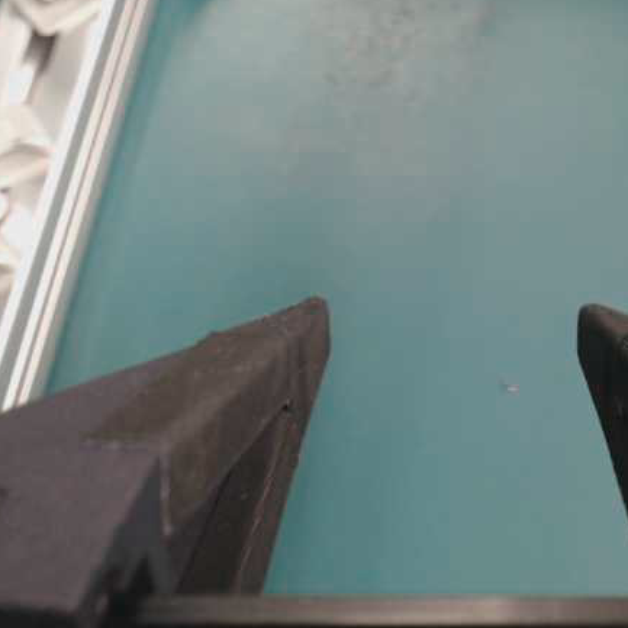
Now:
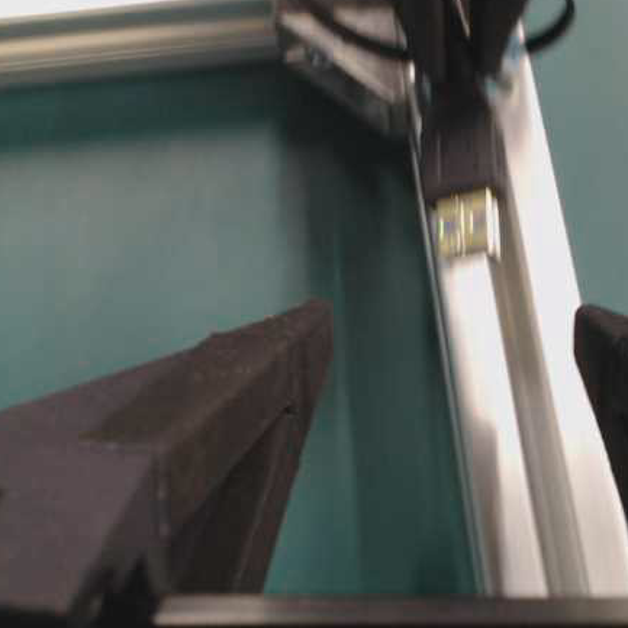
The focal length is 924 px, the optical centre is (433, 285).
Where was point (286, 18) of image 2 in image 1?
out of view
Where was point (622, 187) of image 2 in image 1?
out of view
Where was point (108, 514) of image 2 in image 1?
on the gripper
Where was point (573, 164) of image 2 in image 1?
out of view
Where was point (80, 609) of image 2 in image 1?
on the gripper
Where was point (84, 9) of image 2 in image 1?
out of view
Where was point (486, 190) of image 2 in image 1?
out of view
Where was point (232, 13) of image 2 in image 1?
out of view
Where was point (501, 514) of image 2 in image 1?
out of view
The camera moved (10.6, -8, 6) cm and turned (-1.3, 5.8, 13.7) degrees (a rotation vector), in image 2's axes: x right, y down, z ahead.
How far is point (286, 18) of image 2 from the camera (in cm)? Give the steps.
Same point in image 1: out of view, so can't triangulate
Depth by eye ≈ 21.9 cm
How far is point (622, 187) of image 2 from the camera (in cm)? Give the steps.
Same point in image 1: out of view, so can't triangulate
Depth by eye ≈ 23.7 cm
